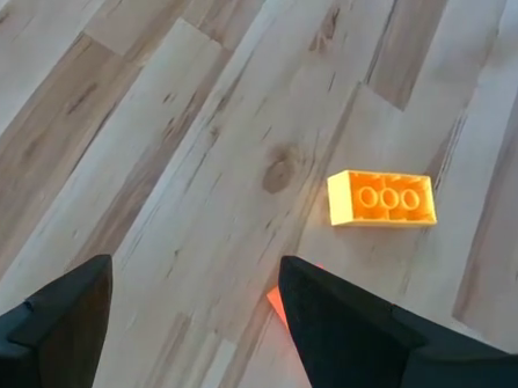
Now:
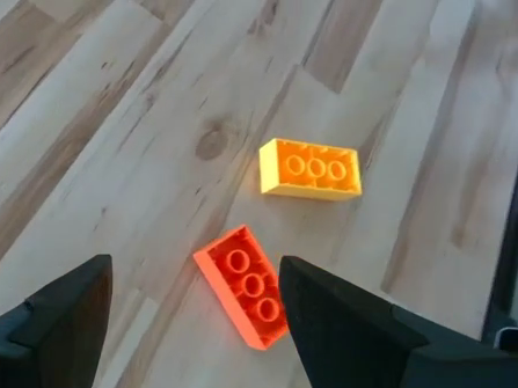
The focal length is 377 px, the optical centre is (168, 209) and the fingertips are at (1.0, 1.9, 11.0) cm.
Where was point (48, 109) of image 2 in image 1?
[114, 150]
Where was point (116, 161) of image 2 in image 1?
[185, 201]
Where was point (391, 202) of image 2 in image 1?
[461, 223]
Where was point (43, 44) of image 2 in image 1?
[105, 80]
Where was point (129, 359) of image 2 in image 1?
out of view
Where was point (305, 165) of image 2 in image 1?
[377, 196]
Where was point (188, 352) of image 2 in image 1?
out of view
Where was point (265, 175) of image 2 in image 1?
[336, 208]
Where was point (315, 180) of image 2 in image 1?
[388, 211]
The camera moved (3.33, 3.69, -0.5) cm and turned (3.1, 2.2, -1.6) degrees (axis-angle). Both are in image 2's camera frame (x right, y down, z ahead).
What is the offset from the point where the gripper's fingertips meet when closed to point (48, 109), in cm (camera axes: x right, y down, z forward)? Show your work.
Same point in image 1: (114, 150)
Lens distortion: small
Corrected for the turn = (114, 150) rotated by (-3.1, -2.2, 1.6) degrees = (101, 169)
Parallax in y = 169 - 109 = 60 px
Pixels from centre = 169 - 209 = -40 px
Depth = (focal length * move down - pixels from centre * move ahead) / parallax = (377 * 3.69 - (-40) * (-0.5)) / 60 = (1391.13 - 20) / 60 = 1371.13 / 60 = 22.9 cm
Right of the camera = (x - centre x) * depth / focal length = (48 - 168) * 22.9 / 377 = -7.3 cm
Down from the camera = (y - centre y) * depth / focal length = (109 - 209) * 22.9 / 377 = -6.1 cm
From the fingertips = (right, down, depth) - fingertips = (-7.3, -6.1, 22.9) - (1.0, 1.9, 11.0) = (-8.3, -8.0, 11.9) cm
Would closing now pinch that exact spot? no
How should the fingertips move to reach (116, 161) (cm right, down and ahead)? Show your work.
Same point in image 1: (185, 201)
Lens distortion: small
Corrected for the turn = (185, 201) rotated by (-3.1, -2.2, 1.6) degrees = (170, 222)
Parallax in y = 222 - 161 = 61 px
Pixels from centre = 222 - 209 = 13 px
Depth = (focal length * move down - pixels from centre * move ahead) / parallax = (377 * 3.69 - 13 * (-0.5)) / 61 = (1391.13 - (-6.5)) / 61 = 1397.63 / 61 = 22.9 cm
Right of the camera = (x - centre x) * depth / focal length = (116 - 168) * 22.9 / 377 = -3.2 cm
Down from the camera = (y - centre y) * depth / focal length = (161 - 209) * 22.9 / 377 = -2.9 cm
From the fingertips = (right, down, depth) - fingertips = (-3.2, -2.9, 22.9) - (1.0, 1.9, 11.0) = (-4.2, -4.8, 11.9) cm
Would closing now pinch that exact spot? no
